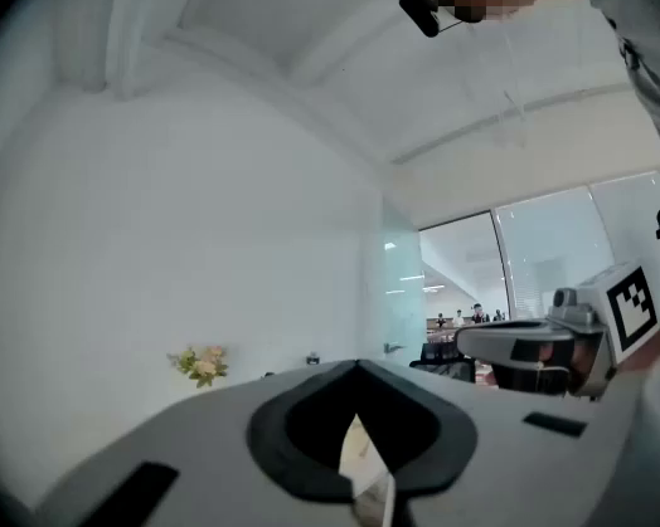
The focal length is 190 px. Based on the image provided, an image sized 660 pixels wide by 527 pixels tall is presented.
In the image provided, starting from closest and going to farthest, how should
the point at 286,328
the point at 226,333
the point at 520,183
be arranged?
the point at 226,333 → the point at 286,328 → the point at 520,183

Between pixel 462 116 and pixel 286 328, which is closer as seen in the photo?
pixel 286 328

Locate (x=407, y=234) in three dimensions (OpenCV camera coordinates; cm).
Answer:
(88.2, -34.0, 204.2)

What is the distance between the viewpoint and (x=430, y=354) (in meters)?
1.25

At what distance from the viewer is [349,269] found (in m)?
1.34

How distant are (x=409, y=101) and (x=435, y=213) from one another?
53.54 inches

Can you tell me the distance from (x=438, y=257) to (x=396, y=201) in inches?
34.21

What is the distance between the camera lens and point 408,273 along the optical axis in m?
1.87

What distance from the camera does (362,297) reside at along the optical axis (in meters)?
1.37

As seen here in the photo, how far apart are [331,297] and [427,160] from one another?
2305 millimetres

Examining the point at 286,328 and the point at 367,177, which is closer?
the point at 286,328

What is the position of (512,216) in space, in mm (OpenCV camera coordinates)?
(1834, -501, 1395)

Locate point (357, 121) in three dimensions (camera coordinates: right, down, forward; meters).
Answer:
(0.268, -1.636, 1.867)

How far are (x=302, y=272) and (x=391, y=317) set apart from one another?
92.1cm

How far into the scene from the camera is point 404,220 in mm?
2090

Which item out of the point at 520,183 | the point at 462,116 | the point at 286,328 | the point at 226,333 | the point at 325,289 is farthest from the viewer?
the point at 462,116

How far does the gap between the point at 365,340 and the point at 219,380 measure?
3.184ft

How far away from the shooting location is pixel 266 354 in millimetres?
837

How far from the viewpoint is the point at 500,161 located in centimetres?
145.8

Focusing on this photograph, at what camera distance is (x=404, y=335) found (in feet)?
5.36

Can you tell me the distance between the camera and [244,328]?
0.80 m

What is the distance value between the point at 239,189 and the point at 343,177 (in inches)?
35.17

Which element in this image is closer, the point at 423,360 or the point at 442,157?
the point at 423,360
